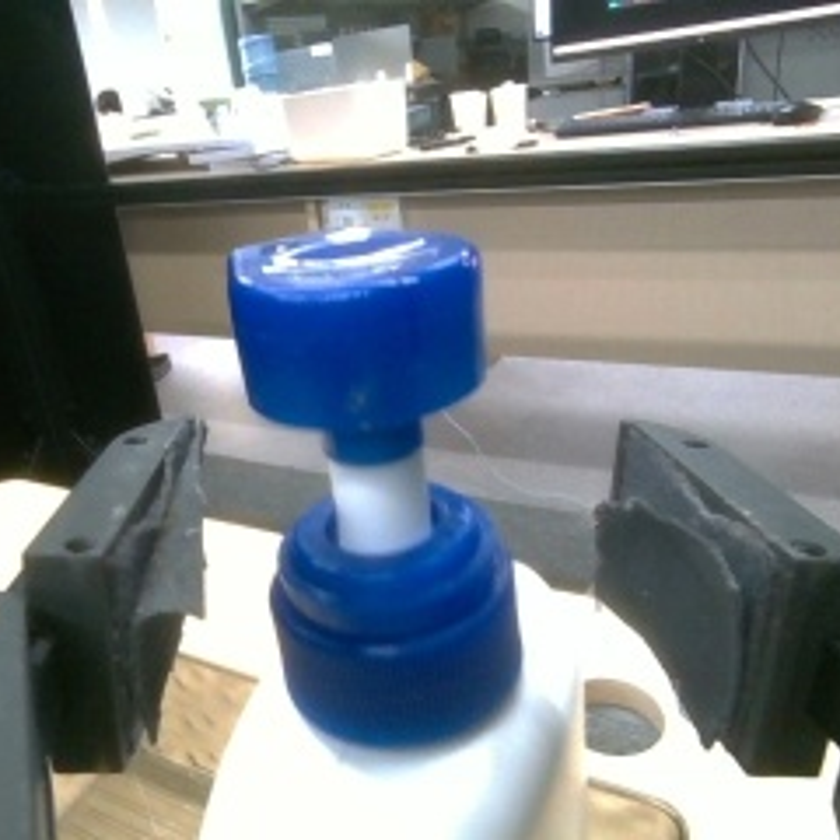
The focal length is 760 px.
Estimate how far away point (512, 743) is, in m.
0.107
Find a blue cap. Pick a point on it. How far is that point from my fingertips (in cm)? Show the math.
Where the fingertips would meet: pixel (395, 464), depth: about 11.2 cm
Blue cap: pixel (400, 638), depth: about 9.9 cm
Forward = object depth - fingertip depth = 9.9 - 11.2 = -1.3 cm
Right of the fingertips: about 0.0 cm
Down from the fingertips: about 2.2 cm
Distance = sqrt(forward^2 + right^2 + down^2) = sqrt((-1.3)^2 + 0.0^2 + 2.2^2) = 2.6 cm
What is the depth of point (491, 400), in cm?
215.6
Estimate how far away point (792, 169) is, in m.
0.813
